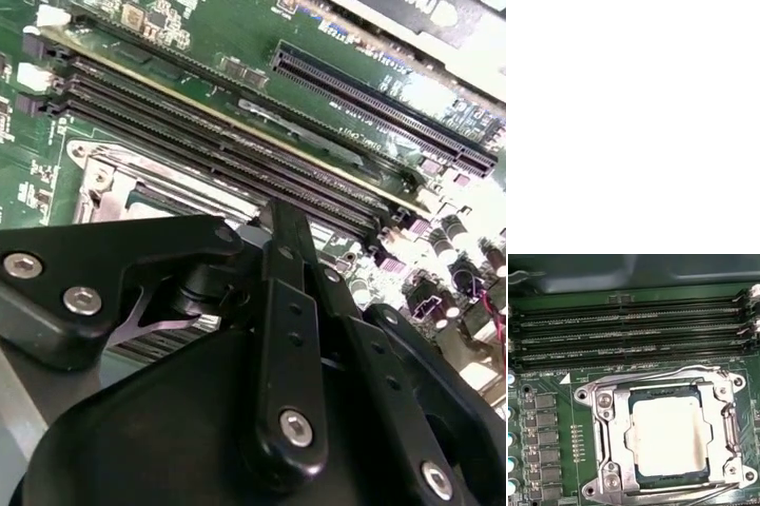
Prompt: For this image, determine the depth of the metal-framed socket @ (x=604, y=448). No need to be exact. Reply in plain English.
Response: The camera sees the metal-framed socket @ (x=604, y=448) at a depth of 7 inches.

Prompt: What depth would a depth sensor at the camera report for the spot at pixel (x=718, y=443)? No need to be exact. Reply in plain English.
Response: From the viewpoint of this photo, the spot at pixel (x=718, y=443) is 7 inches away.

Prompt: How far away from the viewer does the spot at pixel (x=559, y=320) sit? No need to be exact. Reply in plain English.
Response: In this image, the depth of the spot at pixel (x=559, y=320) is roughly 8 inches.

Prompt: Can you measure the cpu @ (x=670, y=437) to the spot at pixel (x=559, y=320)? No need to be exact. Reply in plain English.
Response: The real-world distance between the cpu @ (x=670, y=437) and the spot at pixel (x=559, y=320) is approximately 4 inches.

Prompt: how far away is the cpu @ (x=670, y=437) from the camera in this shot
No need to be exact. Reply in plain English.
Response: Relative to the camera, the cpu @ (x=670, y=437) sits at a depth of 7 inches.

Prompt: What's the camera depth reading for the spot at pixel (x=564, y=498)? No need to be exact. Reply in plain English.
Response: The distance between the lens and the spot at pixel (x=564, y=498) is 7 inches.

Prompt: At what distance from the camera does the spot at pixel (x=649, y=316) appear? No need to be exact. Reply in plain English.
Response: The spot at pixel (x=649, y=316) has a depth from the camera of 8 inches.

Prompt: Depth reading at the spot at pixel (x=735, y=363)? No need to be exact. Reply in plain English.
Response: Relative to the camera, the spot at pixel (x=735, y=363) sits at a depth of 8 inches.

